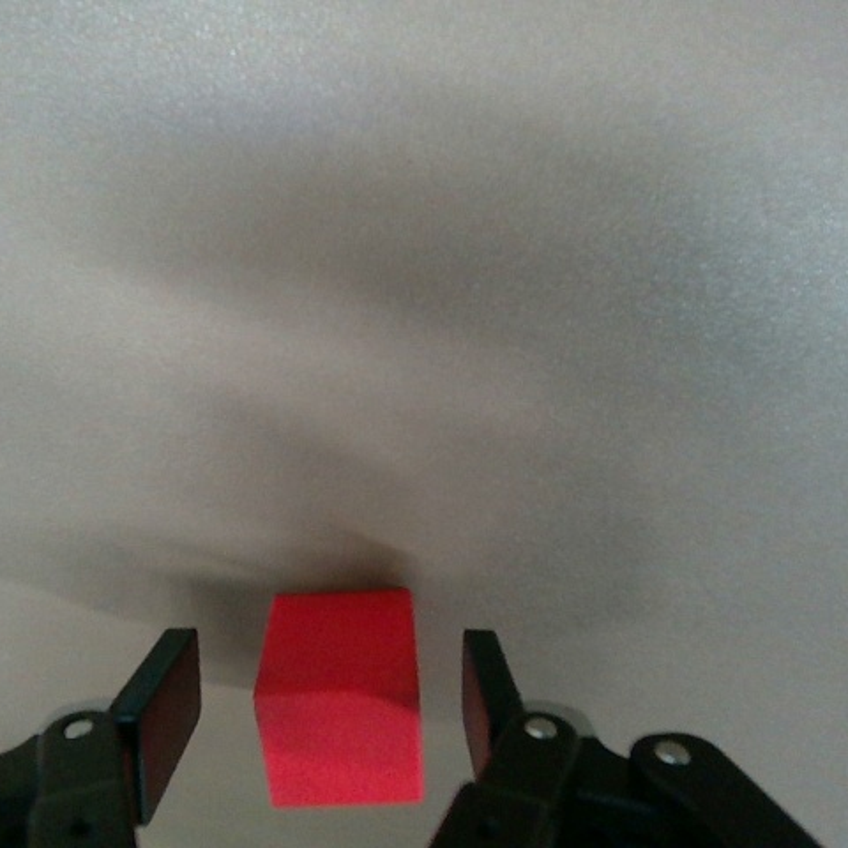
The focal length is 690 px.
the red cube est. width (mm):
34
